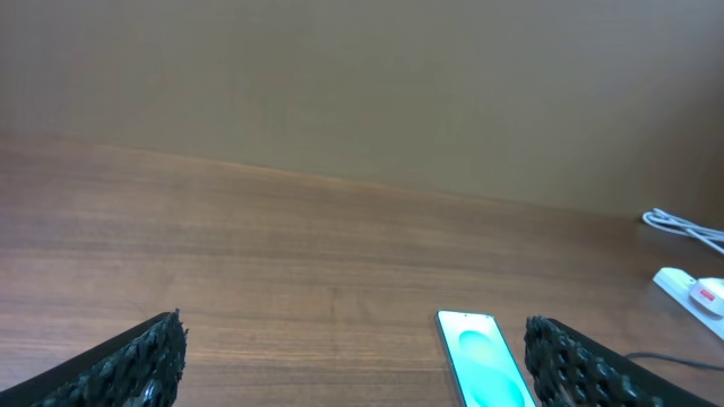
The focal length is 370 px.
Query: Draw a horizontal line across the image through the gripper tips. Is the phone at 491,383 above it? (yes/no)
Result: no
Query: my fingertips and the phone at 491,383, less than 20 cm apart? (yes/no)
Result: no
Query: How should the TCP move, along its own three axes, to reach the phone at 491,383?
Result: 12.0 cm to the right / 22.5 cm down / 15.9 cm forward
